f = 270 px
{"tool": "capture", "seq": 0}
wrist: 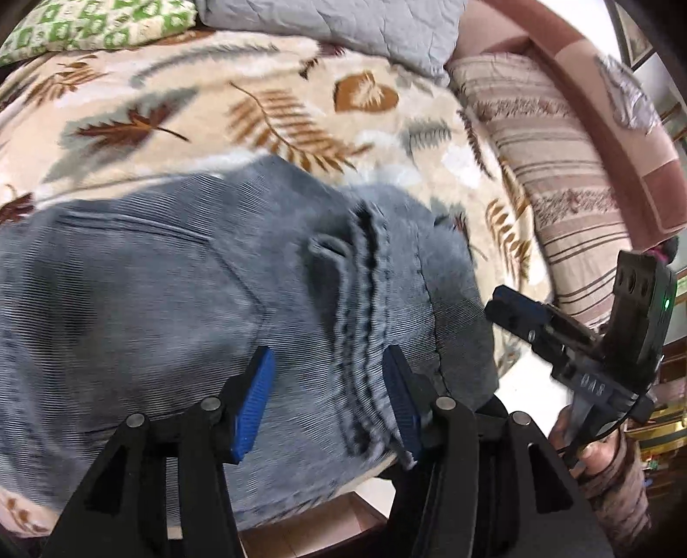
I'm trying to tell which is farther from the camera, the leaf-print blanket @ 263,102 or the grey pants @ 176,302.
The leaf-print blanket.
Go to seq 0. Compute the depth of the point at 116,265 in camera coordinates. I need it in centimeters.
10.0 cm.
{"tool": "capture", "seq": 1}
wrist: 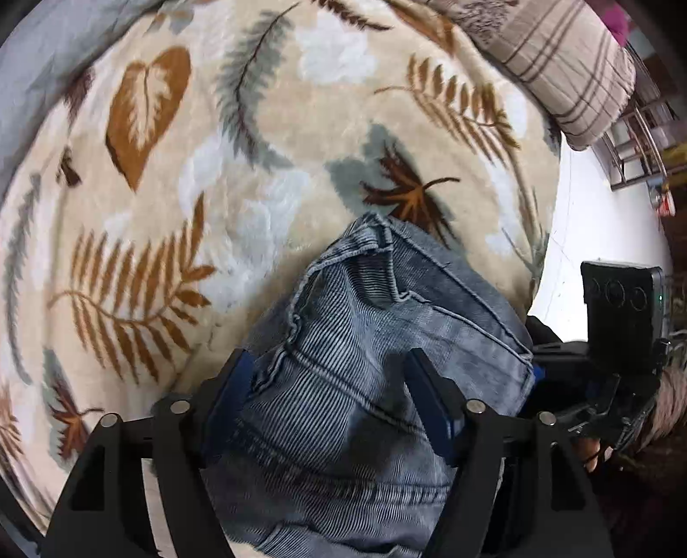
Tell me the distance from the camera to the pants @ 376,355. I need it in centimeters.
13.3 cm.
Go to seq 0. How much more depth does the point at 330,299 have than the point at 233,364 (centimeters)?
3.5 cm.
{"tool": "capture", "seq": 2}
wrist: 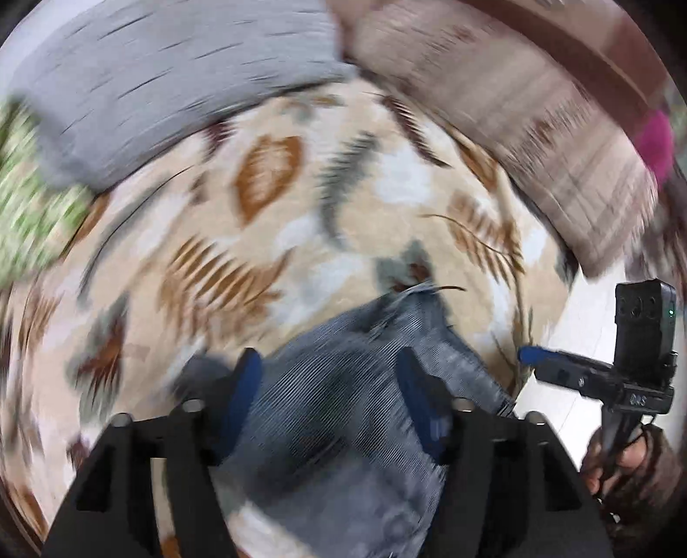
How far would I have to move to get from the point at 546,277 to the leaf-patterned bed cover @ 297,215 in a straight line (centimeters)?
37.0 cm.
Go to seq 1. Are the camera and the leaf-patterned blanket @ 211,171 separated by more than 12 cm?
Yes.
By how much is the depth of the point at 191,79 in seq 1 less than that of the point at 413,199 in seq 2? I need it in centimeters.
17.7 cm.
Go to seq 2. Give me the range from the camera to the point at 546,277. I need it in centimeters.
32.0 cm.
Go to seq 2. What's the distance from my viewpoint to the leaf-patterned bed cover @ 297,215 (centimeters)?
31.6 cm.
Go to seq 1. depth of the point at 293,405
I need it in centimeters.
10.4 cm.
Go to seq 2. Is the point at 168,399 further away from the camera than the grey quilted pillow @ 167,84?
No.
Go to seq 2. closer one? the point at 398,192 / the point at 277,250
The point at 277,250.
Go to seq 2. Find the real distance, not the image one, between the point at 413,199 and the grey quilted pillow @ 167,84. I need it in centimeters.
42.3 cm.
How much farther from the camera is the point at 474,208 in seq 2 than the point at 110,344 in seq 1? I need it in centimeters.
20.6 cm.
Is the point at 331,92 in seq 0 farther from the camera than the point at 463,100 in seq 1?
Yes.
